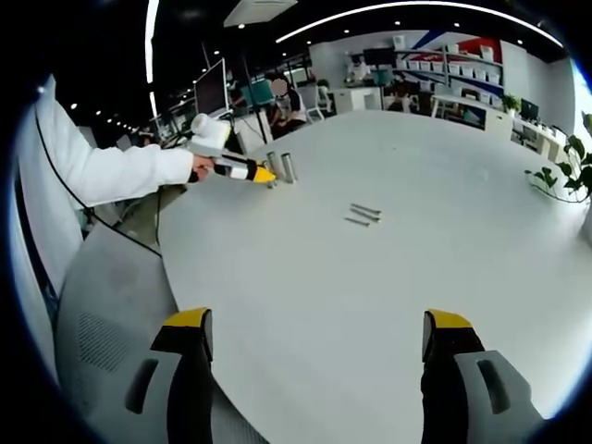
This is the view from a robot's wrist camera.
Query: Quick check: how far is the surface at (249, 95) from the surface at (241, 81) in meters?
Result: approximately 0.209 meters
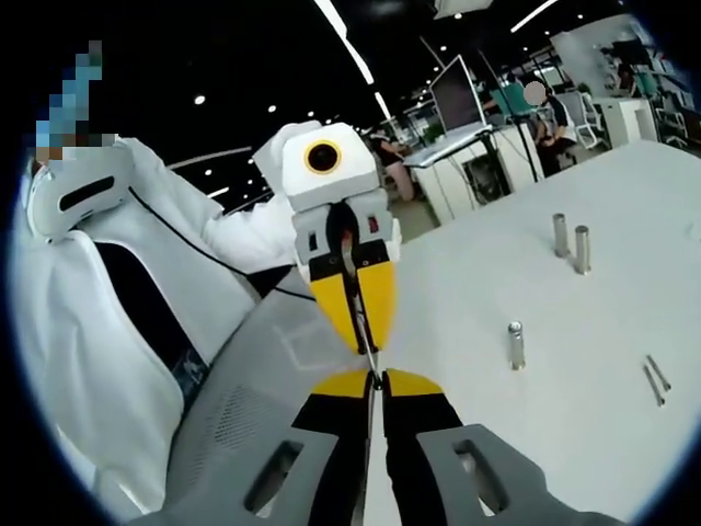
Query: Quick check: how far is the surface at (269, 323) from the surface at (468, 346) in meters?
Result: approximately 0.255 meters
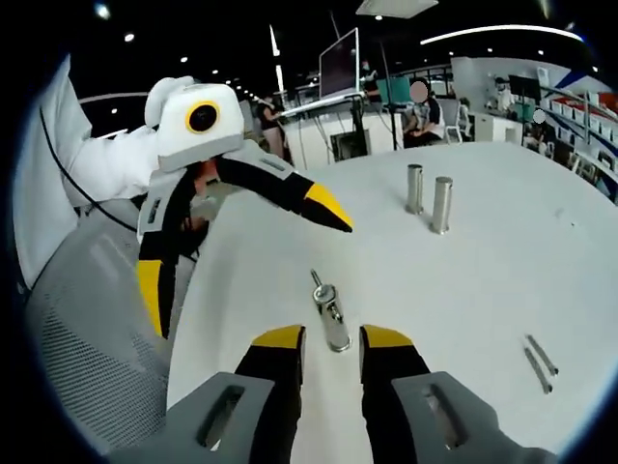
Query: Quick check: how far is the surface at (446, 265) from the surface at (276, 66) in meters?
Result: approximately 5.475 meters
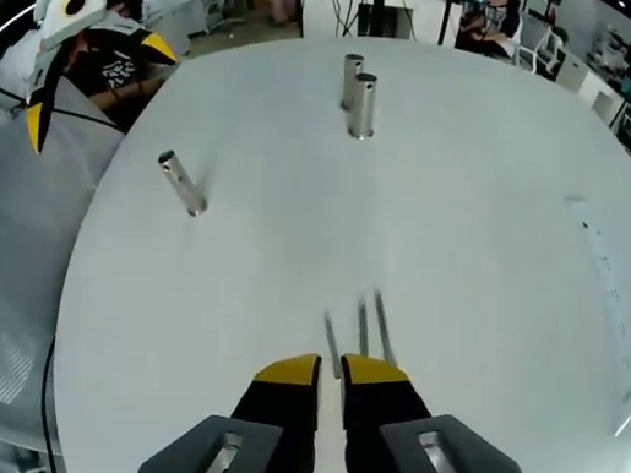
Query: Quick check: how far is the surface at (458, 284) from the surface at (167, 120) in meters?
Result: approximately 0.385 meters
